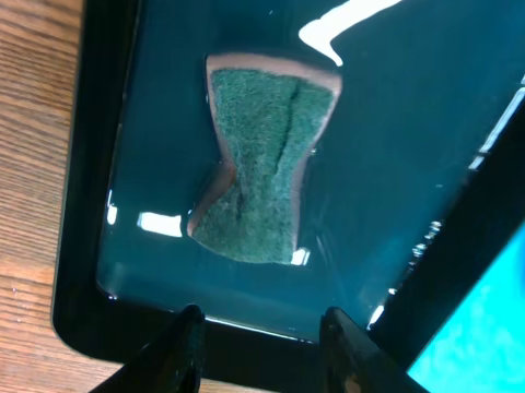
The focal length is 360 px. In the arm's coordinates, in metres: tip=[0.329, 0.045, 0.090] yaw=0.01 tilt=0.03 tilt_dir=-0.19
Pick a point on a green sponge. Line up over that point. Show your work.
Green sponge: at (268, 164)
Where the gripper would land: (258, 199)
Gap right in the picture ~ 0.004 m
Gap up in the picture ~ 0.017 m
Picture right, in the arm's axes = (cos(yaw), sin(yaw)) = (cos(0.01), sin(0.01)) = (1.000, 0.010)
Picture up, in the arm's axes = (-sin(yaw), cos(yaw)) = (-0.010, 1.000)
Move = gap right * picture right + gap up * picture up = 0.004 * (1.000, 0.010) + 0.017 * (-0.010, 1.000) = (0.004, 0.017) m
New position = tip + move = (0.329, 0.045) + (0.004, 0.017) = (0.333, 0.062) m
Distance to move = sqrt(0.004**2 + 0.017**2) = 0.017 m
Lined up already (within 0.02 m)? 0.017 < 0.02, so yes
